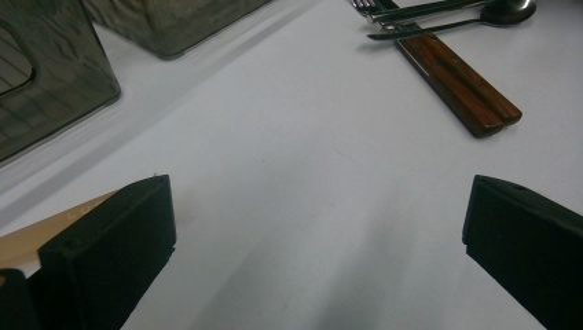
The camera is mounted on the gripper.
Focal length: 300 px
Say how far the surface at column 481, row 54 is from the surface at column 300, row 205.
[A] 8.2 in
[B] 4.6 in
[A]
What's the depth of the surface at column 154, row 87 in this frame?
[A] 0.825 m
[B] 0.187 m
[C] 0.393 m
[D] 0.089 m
[B]
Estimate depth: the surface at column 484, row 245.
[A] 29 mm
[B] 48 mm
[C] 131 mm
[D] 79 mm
[D]
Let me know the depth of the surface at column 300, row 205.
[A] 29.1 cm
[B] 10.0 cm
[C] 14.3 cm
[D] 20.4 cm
[C]
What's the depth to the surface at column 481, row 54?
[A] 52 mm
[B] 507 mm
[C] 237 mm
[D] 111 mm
[C]
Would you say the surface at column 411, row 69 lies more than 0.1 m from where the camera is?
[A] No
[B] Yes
[B]
